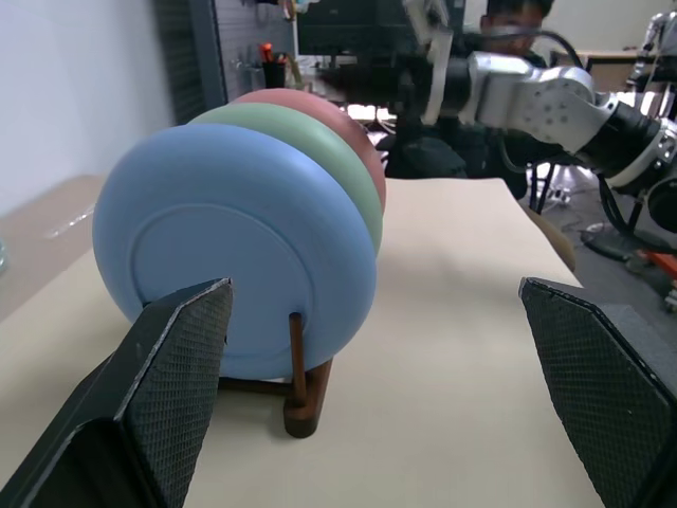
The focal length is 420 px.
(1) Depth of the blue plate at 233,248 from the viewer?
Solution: Relative to the camera, the blue plate at 233,248 sits at a depth of 24.0 cm.
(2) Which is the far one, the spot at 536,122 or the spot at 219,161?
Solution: Of the two, the spot at 536,122 and the spot at 219,161, the farther is the spot at 536,122.
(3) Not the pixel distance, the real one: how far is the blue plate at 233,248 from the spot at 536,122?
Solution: Taking depth into account, the blue plate at 233,248 and the spot at 536,122 are 28.8 cm apart.
